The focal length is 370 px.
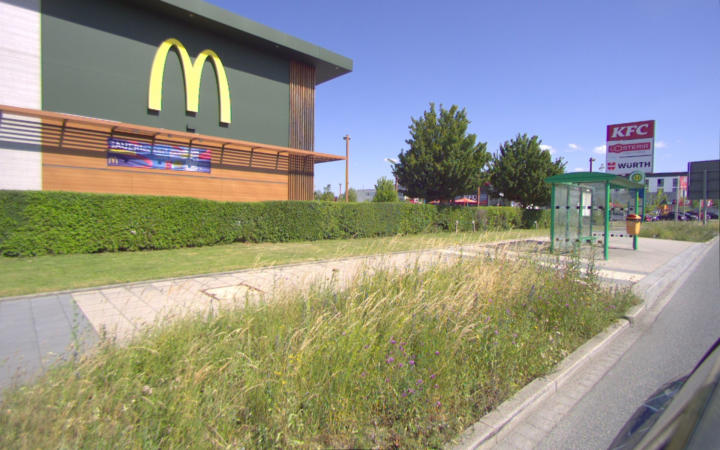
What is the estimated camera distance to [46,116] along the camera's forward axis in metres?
12.4

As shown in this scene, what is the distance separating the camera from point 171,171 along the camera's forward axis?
1576 centimetres

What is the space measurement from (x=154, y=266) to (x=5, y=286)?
2.31m

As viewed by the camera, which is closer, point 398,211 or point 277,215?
point 277,215

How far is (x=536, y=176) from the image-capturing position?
24.2 meters

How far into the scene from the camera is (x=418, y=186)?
18.8 meters

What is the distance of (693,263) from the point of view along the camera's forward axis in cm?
1180

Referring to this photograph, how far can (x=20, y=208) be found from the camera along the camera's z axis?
322 inches

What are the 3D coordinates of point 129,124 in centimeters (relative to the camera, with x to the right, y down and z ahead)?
(-836, -345, 1381)

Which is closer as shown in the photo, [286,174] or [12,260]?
[12,260]

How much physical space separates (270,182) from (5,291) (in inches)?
543

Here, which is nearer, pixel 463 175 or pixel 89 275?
pixel 89 275

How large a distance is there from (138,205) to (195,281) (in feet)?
14.4

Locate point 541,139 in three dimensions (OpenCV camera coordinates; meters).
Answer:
(13.06, -5.49, 26.14)

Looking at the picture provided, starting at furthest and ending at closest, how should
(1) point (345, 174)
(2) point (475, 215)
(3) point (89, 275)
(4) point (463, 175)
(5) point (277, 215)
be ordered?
(1) point (345, 174) > (2) point (475, 215) > (4) point (463, 175) > (5) point (277, 215) > (3) point (89, 275)

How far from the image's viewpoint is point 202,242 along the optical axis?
10725 mm

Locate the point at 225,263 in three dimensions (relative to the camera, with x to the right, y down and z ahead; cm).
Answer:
(-283, 91, 816)

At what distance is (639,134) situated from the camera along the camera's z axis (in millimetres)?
77538

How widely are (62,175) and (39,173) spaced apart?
63 centimetres

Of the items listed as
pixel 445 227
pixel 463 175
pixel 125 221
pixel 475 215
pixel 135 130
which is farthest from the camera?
pixel 475 215

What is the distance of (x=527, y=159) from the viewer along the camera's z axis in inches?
1017

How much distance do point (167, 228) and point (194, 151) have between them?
23.7ft

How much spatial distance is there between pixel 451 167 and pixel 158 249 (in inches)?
512
